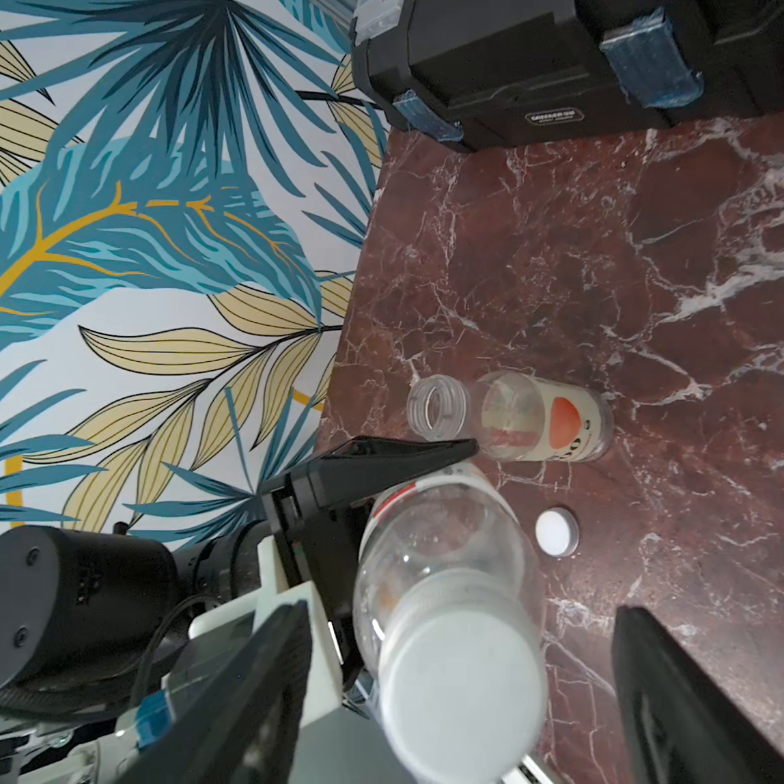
- pre-approach end effector alignment for the cap located at (x=461, y=694) (centimeters; use signs: + is right and up): [0.1, -1.7]
